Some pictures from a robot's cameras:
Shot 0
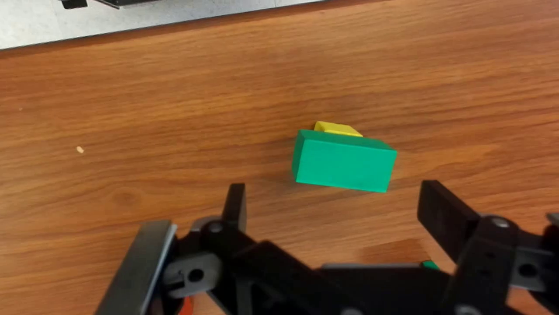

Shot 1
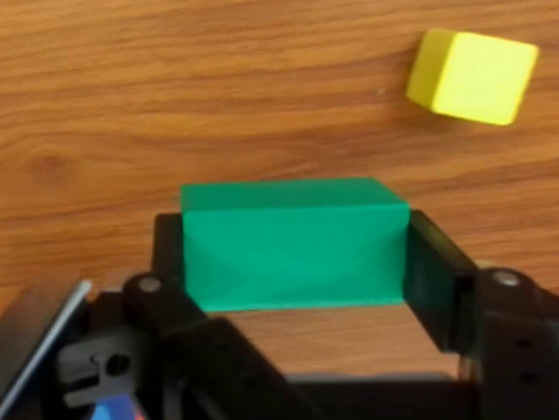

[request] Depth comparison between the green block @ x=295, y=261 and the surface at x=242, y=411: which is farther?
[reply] The green block @ x=295, y=261 sits farther back.
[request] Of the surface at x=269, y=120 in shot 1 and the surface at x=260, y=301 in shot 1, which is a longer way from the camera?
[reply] That would be the surface at x=269, y=120 in shot 1.
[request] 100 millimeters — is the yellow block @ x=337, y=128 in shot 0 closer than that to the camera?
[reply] No.
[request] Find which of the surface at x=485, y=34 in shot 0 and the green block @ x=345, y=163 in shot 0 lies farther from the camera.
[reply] The surface at x=485, y=34 in shot 0 is further.
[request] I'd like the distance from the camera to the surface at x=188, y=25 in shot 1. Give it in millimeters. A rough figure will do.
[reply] Close to 232 millimeters.
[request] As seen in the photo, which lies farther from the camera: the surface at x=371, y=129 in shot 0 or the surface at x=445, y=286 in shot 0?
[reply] The surface at x=371, y=129 in shot 0 is the farther one.
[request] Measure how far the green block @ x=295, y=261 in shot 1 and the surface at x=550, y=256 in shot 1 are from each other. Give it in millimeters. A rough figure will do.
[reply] 163 millimeters
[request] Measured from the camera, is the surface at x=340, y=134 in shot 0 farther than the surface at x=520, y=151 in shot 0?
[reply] No.
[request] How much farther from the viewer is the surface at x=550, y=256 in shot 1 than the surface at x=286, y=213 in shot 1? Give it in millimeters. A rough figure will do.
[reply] It's 121 millimeters deeper.
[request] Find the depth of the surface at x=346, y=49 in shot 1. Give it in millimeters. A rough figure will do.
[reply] Somewhere near 241 millimeters.
